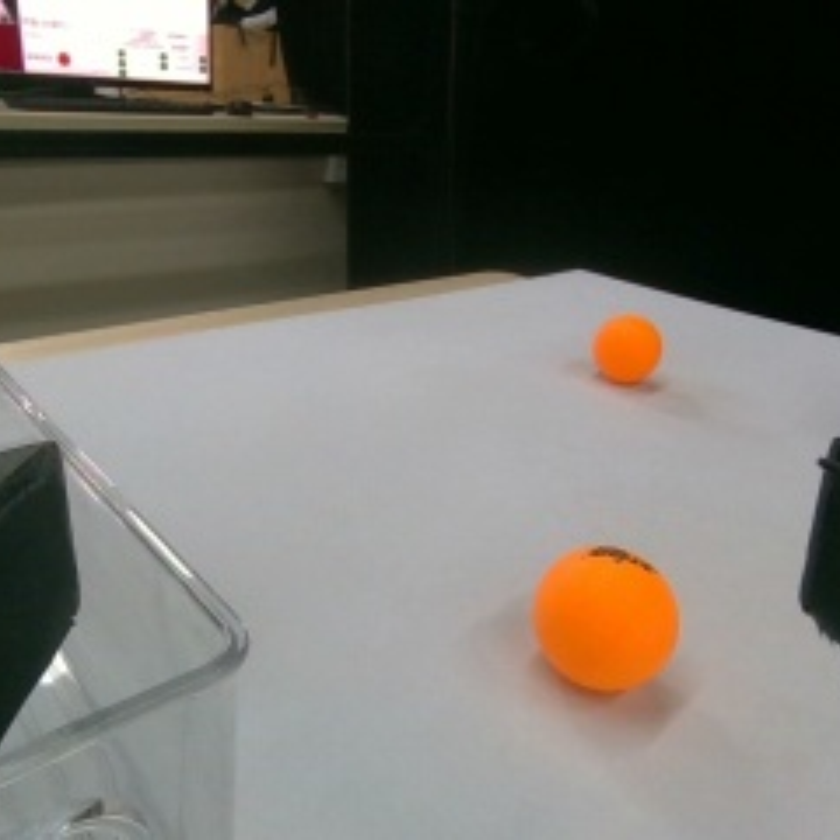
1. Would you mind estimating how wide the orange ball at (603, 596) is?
3.8 cm
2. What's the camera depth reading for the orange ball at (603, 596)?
20.4 cm
